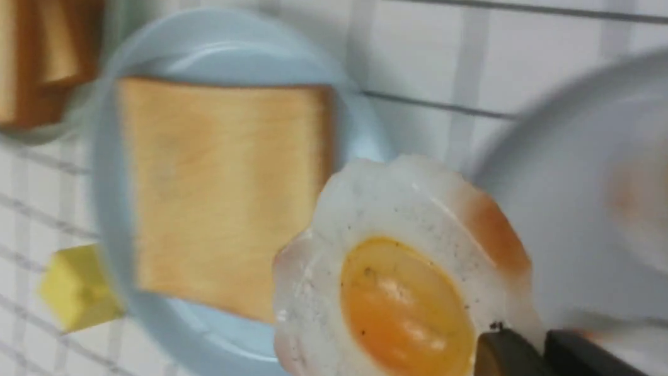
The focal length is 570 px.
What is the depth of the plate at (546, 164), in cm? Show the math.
True size ≈ 9.6 cm
Edge pixels: (578, 81), (578, 325)
Size in the image = 325 − 81 = 244 px
Distance from the camera = focal length × true size / size in the image = 570 × 9.6 / 244 = 22.4 cm
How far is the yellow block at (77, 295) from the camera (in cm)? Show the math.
True size ≈ 5.2 cm
Edge pixels: (60, 250), (90, 326)
Size in the image = √((90 − 60)² + (326 − 250)²) = 82 px
Distance from the camera = focal length × true size / size in the image = 570 × 5.2 / 82 = 36.1 cm
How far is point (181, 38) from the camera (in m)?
0.309
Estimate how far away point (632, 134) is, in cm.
21.0
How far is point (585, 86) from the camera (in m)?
0.223
